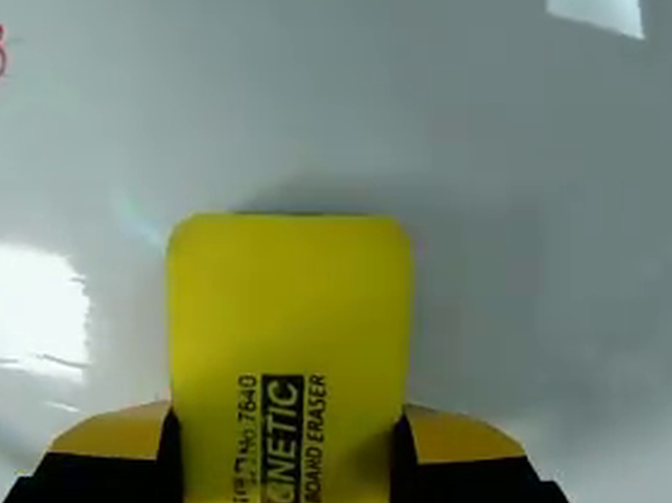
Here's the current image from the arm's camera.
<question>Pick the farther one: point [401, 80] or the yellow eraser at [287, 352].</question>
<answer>point [401, 80]</answer>
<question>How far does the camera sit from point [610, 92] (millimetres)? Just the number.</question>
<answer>127</answer>
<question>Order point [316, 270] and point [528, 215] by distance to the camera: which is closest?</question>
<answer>point [316, 270]</answer>
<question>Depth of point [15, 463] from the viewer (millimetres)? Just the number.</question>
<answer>124</answer>
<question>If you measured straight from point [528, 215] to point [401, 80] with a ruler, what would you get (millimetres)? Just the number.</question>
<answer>49</answer>
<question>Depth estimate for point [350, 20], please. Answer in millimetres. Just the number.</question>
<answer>121</answer>
